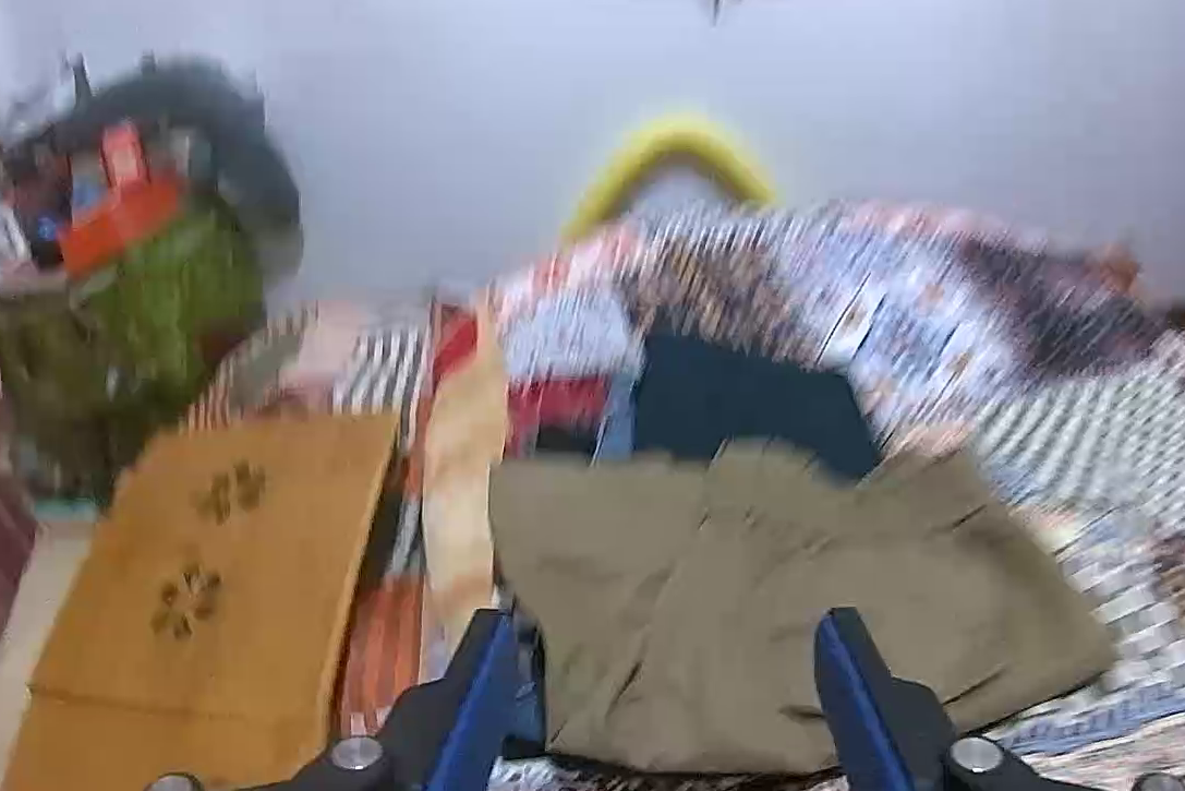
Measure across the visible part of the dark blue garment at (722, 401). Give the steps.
Physical span ≈ 17.8 cm
Edge pixels: (634, 390), (867, 420)
Apparent span = √((867 − 634)² + (420 − 390)²) = 235 px
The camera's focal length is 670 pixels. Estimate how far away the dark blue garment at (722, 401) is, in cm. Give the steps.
Distance from the camera = focal length × physical span ÷ apparent span = 670 × 17.8 ÷ 235 = 50.7 cm
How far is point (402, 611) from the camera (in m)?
0.503
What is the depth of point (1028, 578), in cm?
33.1
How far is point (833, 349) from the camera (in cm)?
61.5
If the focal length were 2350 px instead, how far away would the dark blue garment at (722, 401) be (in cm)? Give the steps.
Distance from the camera = focal length × physical span ÷ apparent span = 2350 × 17.8 ÷ 235 = 178.0 cm
